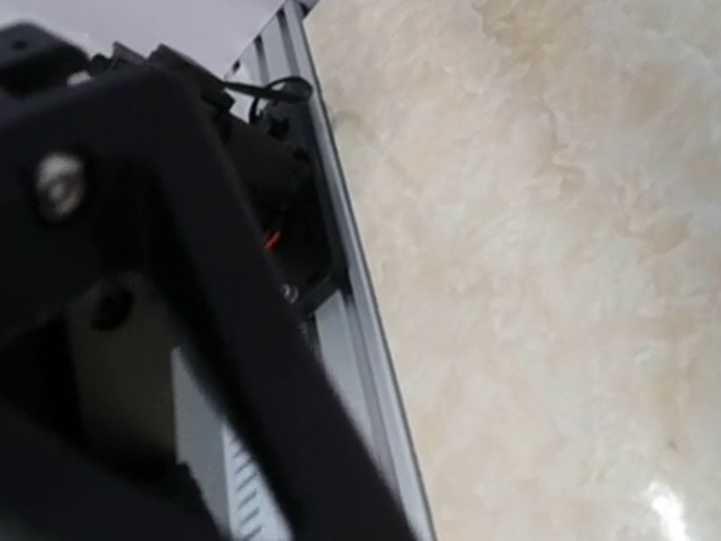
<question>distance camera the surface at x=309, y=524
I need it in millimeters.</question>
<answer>About 84 mm</answer>
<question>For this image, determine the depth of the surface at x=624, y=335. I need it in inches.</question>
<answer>About 12.7 in</answer>
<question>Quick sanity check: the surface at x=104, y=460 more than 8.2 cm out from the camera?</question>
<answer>Yes</answer>
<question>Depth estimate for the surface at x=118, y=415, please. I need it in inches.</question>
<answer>About 5.4 in</answer>
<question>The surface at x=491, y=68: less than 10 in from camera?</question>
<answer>No</answer>
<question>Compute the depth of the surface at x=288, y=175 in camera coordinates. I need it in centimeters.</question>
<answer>About 52.2 cm</answer>
